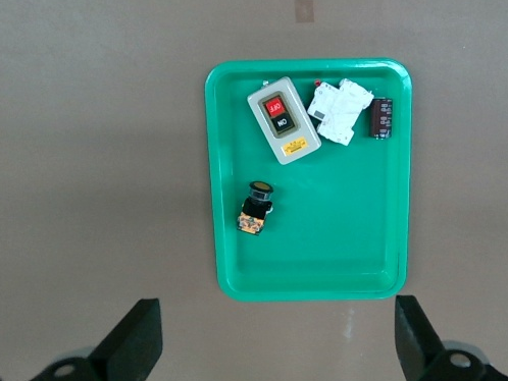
Is the gripper to the left of the tray at (333, 242) in the image? True or false? true
Along the gripper's pointing direction, how far is the fingertip plane from the tray at (333, 242)? roughly 39.9 cm
